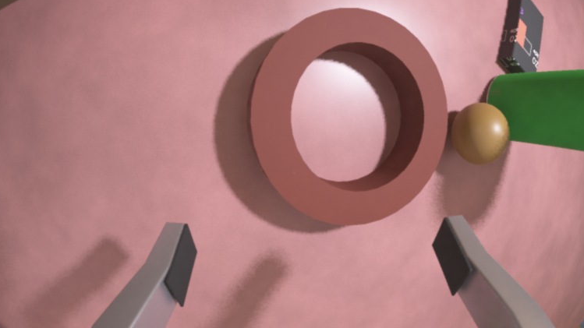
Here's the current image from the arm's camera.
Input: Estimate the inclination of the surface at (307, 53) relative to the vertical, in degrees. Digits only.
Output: 90
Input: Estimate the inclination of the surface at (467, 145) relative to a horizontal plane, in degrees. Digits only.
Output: 76
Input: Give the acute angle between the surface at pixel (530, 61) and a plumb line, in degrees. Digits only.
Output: 90
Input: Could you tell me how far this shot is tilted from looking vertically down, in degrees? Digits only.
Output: 16
